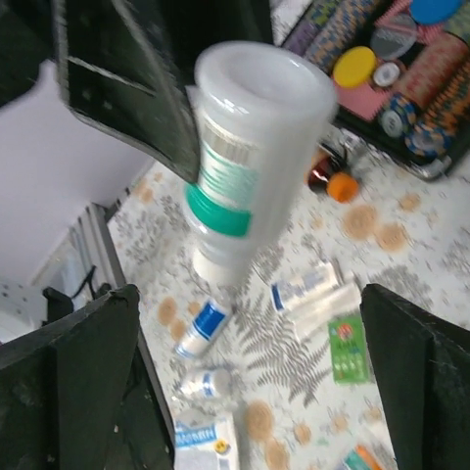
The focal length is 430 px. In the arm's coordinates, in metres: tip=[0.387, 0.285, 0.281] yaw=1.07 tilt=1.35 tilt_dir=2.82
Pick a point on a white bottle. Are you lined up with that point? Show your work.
White bottle: at (267, 107)
Going straight down, the gripper lands at: (462, 367)
Error right in the picture ≈ 0.034 m, after correcting for the viewing angle (in raw pixels, the point is left of the landing spot)
Error up in the picture ≈ 0.040 m
Picture right, in the arm's axes = (cos(yaw), sin(yaw)) = (cos(1.07), sin(1.07)) = (0.480, 0.877)
Picture up, in the arm's axes = (-sin(yaw), cos(yaw)) = (-0.877, 0.480)
Move = error right · picture right + error up · picture up = 0.034 · (0.480, 0.877) + 0.040 · (-0.877, 0.480) = (-0.019, 0.049) m
Goal = tip + move = (0.387, 0.285) + (-0.019, 0.049) = (0.368, 0.334) m
Distance to move = √((-0.019)² + 0.049²) = 0.053 m
Lined up (within 0.02 m)? 0.053 ≥ 0.02, so no
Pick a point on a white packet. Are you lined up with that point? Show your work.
White packet: at (207, 435)
Going straight down, the gripper lands at: (462, 367)
Error right in the picture ≈ -0.263 m
Error up in the picture ≈ -0.051 m
Picture right, in the arm's axes = (cos(yaw), sin(yaw)) = (cos(1.07), sin(1.07)) = (0.480, 0.877)
Picture up, in the arm's axes = (-sin(yaw), cos(yaw)) = (-0.877, 0.480)
Move = error right · picture right + error up · picture up = -0.263 · (0.480, 0.877) + (-0.051) · (-0.877, 0.480) = (-0.082, -0.255) m
Goal = tip + move = (0.387, 0.285) + (-0.082, -0.255) = (0.305, 0.030) m
Distance to move = √((-0.082)² + (-0.255)²) = 0.268 m
Lined up (within 0.02 m)? 0.268 ≥ 0.02, so no
